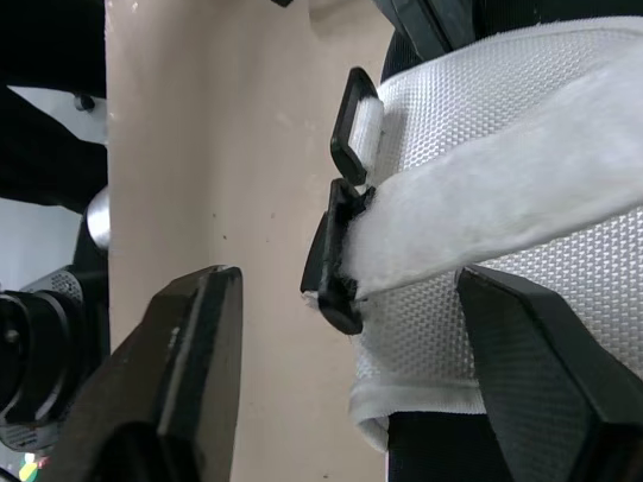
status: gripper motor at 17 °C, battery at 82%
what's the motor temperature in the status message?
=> the gripper motor is at 17 °C.
Find how much deeper the surface at <316, 343> is than the white strap at <519, 195> in this image. Measure in centimeters. No need to be exact.
=> 9 cm
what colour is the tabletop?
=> it's a beige tan colour.
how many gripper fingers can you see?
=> there are two gripper fingers in view.
Check whether the distance from the camera to the surface at <194, 205> exceeds 40 cm.
=> no
Is the surface at <435, 61> in excess of 30 cm from the lens?
=> no
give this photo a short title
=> gripper reaching for a buckled strap
